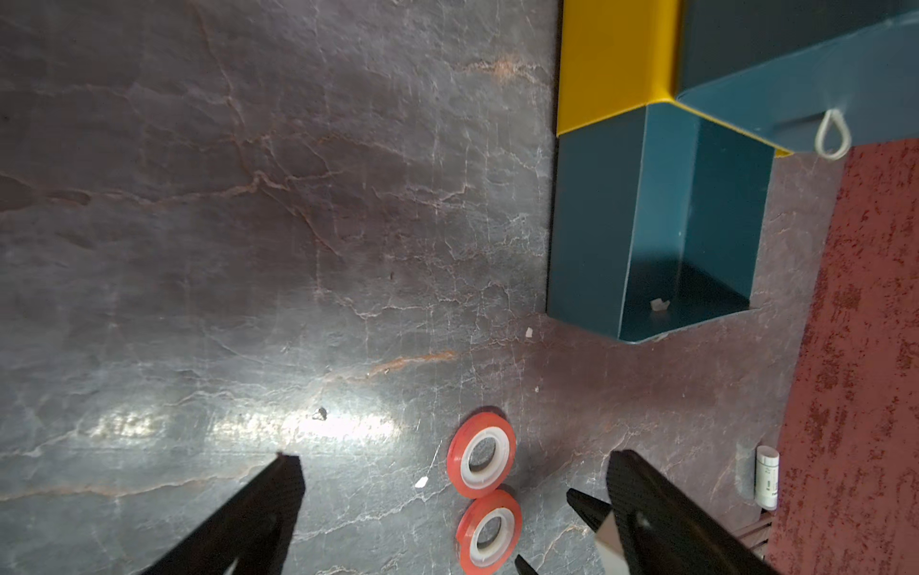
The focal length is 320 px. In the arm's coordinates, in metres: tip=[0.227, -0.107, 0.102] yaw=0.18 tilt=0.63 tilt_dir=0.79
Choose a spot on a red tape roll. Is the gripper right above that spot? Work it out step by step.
Red tape roll: pixel (474, 482)
Going straight down, the gripper lands at: (367, 364)
Error right in the image ≈ 0.069 m
Error up in the image ≈ -0.090 m
Image right, in the arm's axes = (cos(yaw), sin(yaw)) = (cos(0.18), sin(0.18)) = (0.984, 0.179)
Image up, in the arm's axes = (-sin(yaw), cos(yaw)) = (-0.179, 0.984)
Move = error right * image right + error up * image up = 0.069 * (0.984, 0.179) + (-0.090) * (-0.179, 0.984) = (0.084, -0.076) m
New position = tip + move = (0.227, -0.107) + (0.084, -0.076) = (0.311, -0.183) m
Length of the move = sqrt(0.084^2 + (-0.076)^2) = 0.113 m
Lined up (within 0.02 m)? 0.113 >= 0.02, so no
